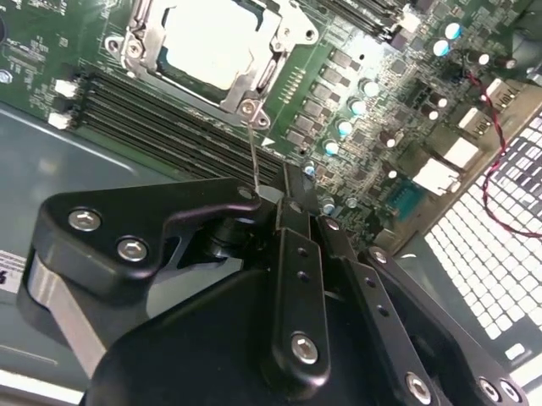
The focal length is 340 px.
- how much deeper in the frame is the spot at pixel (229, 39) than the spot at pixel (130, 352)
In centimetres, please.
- 12.5 centimetres
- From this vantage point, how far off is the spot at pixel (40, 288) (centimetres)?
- 7.1 centimetres
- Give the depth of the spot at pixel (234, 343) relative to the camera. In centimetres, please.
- 6.5 centimetres
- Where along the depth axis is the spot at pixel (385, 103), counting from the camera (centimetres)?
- 20.5 centimetres
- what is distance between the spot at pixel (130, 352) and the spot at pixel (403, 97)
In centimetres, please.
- 20.2 centimetres
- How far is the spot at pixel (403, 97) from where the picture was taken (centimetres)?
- 20.4 centimetres
